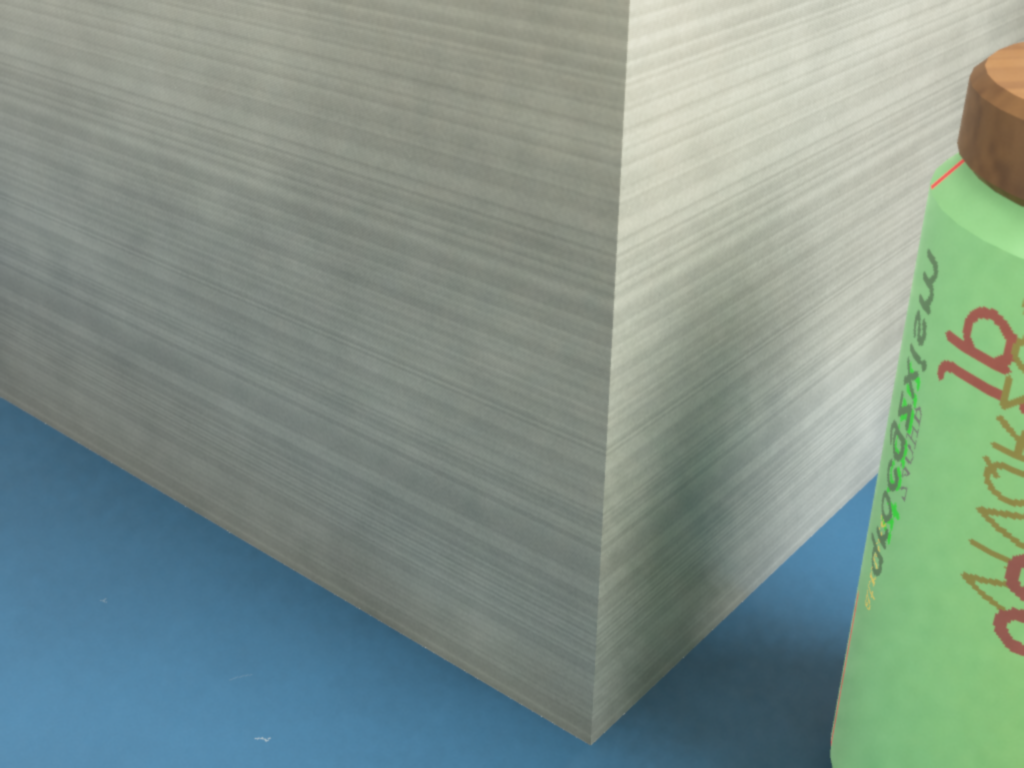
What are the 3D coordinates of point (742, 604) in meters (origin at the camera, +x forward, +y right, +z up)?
(0.318, 0.059, -0.056)

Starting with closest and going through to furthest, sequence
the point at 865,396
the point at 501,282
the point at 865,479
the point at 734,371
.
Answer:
the point at 501,282 → the point at 734,371 → the point at 865,396 → the point at 865,479

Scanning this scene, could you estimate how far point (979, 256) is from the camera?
0.187 m

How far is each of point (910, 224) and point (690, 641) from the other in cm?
12.4

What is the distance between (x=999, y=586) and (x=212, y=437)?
20.6 centimetres

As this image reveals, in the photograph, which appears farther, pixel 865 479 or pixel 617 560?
pixel 865 479

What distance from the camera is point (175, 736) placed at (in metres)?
0.276

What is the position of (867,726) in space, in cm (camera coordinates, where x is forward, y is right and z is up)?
(24.0, 6.9, -6.6)

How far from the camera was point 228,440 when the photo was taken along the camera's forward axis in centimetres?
32.6

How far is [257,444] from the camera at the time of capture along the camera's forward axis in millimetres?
317

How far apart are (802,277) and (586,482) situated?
78mm

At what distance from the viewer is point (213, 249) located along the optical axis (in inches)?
11.71

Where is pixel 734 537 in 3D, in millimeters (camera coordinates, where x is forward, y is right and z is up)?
(301, 54, -37)

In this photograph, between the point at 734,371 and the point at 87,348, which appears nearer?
the point at 734,371

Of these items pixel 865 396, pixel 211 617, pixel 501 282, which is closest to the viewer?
pixel 501 282

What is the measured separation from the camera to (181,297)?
12.38 inches

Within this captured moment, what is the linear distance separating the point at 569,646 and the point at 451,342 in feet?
0.231

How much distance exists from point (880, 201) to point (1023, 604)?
13.4cm

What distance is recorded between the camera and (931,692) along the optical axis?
0.719ft

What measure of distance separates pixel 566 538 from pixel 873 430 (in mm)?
139

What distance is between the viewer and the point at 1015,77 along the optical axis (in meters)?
0.191

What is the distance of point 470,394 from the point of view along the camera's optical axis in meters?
0.257
